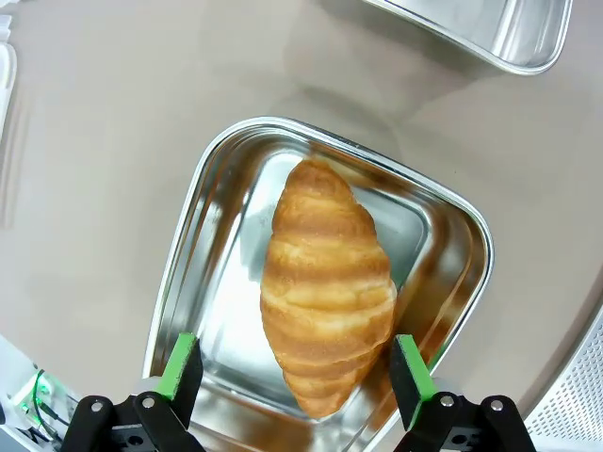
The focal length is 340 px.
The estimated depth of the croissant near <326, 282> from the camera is 14.9 cm.
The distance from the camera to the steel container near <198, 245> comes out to 15.6 cm.
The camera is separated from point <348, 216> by 15.3 cm.
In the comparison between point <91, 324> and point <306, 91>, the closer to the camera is point <306, 91>.
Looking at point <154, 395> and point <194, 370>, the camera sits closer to point <154, 395>.
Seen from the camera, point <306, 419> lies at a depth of 21.1 cm.
